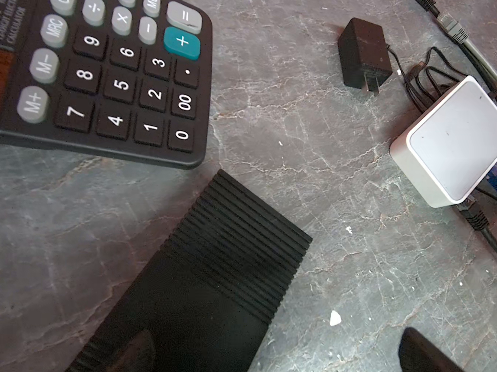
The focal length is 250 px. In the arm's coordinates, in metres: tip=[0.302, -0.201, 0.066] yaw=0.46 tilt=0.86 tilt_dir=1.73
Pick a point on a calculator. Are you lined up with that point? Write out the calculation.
Calculator: at (74, 65)
Where the gripper would land if lowered straight down: (252, 334)
Error right in the picture: about -0.099 m
Error up in the picture: about 0.125 m
Picture right, in the arm's axes = (cos(yaw), sin(yaw)) = (cos(0.46), sin(0.46)) = (0.896, 0.444)
Picture up, in the arm's axes = (-sin(yaw), cos(yaw)) = (-0.444, 0.896)
Move = error right * picture right + error up * picture up = -0.099 * (0.896, 0.444) + 0.125 * (-0.444, 0.896) = (-0.144, 0.068) m
Goal = tip + move = (0.302, -0.201) + (-0.144, 0.068) = (0.158, -0.133) m
Length of the move = sqrt((-0.144)^2 + 0.068^2) = 0.159 m
Lined up (within 0.02 m)? 0.159 >= 0.02, so no
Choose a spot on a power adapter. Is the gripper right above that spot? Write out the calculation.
Power adapter: at (366, 65)
Where the gripper would land if lowered straight down: (252, 334)
Error right in the picture: about 0.094 m
Error up in the picture: about 0.187 m
Picture right, in the arm's axes = (cos(yaw), sin(yaw)) = (cos(0.46), sin(0.46)) = (0.896, 0.444)
Picture up, in the arm's axes = (-sin(yaw), cos(yaw)) = (-0.444, 0.896)
Move = error right * picture right + error up * picture up = 0.094 * (0.896, 0.444) + 0.187 * (-0.444, 0.896) = (0.001, 0.209) m
Goal = tip + move = (0.302, -0.201) + (0.001, 0.209) = (0.303, 0.008) m
Length of the move = sqrt(0.001^2 + 0.209^2) = 0.209 m
Lined up (within 0.02 m)? 0.209 >= 0.02, so no
